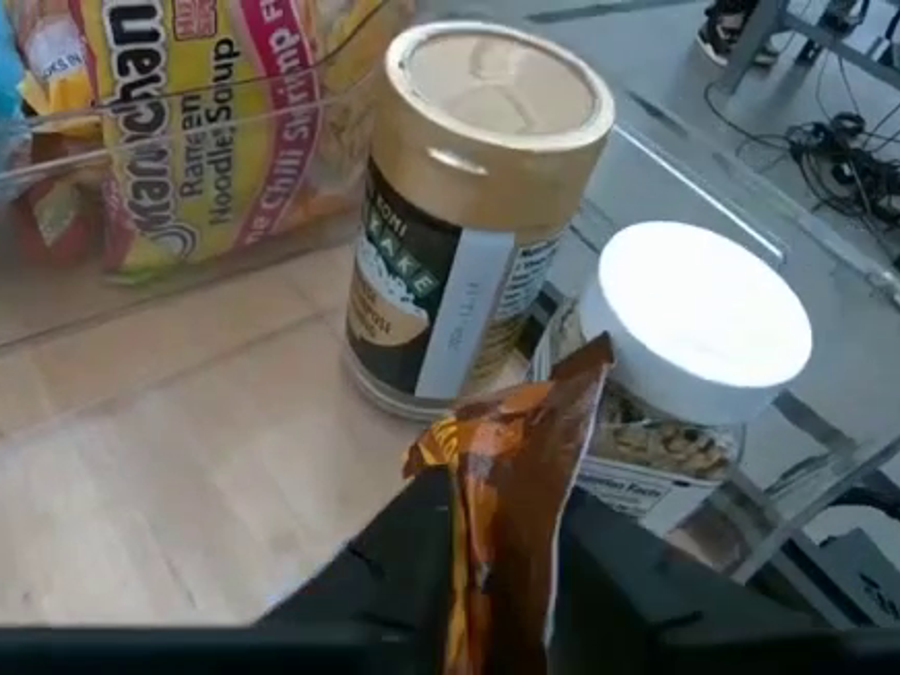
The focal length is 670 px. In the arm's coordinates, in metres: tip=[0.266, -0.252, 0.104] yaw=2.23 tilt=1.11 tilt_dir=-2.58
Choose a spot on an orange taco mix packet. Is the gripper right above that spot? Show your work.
Orange taco mix packet: pixel (502, 541)
Where the gripper would land: (482, 488)
Offset right in the image: about -0.001 m
Offset up in the image: about -0.017 m
Image right, in the arm's axes = (cos(yaw), sin(yaw)) = (cos(2.23), sin(2.23)) = (-0.612, 0.790)
Image up, in the arm's axes = (-sin(yaw), cos(yaw)) = (-0.790, -0.612)
Move = offset right * image right + offset up * image up = -0.001 * (-0.612, 0.790) + (-0.017) * (-0.790, -0.612) = (0.014, 0.010) m
New position = tip + move = (0.266, -0.252) + (0.014, 0.010) = (0.280, -0.242) m
Length of the move = sqrt(0.014^2 + 0.010^2) = 0.017 m
Lined up (within 0.02 m)? 0.017 < 0.02, so yes
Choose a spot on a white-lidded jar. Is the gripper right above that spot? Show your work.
White-lidded jar: pixel (686, 372)
Where the gripper would land: (482, 488)
Offset right in the image: about 0.036 m
Offset up in the image: about 0.020 m
Image right, in the arm's axes = (cos(yaw), sin(yaw)) = (cos(2.23), sin(2.23)) = (-0.612, 0.790)
Image up, in the arm's axes = (-sin(yaw), cos(yaw)) = (-0.790, -0.612)
Move = offset right * image right + offset up * image up = 0.036 * (-0.612, 0.790) + 0.020 * (-0.790, -0.612) = (-0.038, 0.016) m
New position = tip + move = (0.266, -0.252) + (-0.038, 0.016) = (0.228, -0.236) m
Length of the move = sqrt((-0.038)^2 + 0.016^2) = 0.041 m
Lined up (within 0.02 m)? 0.041 >= 0.02, so no
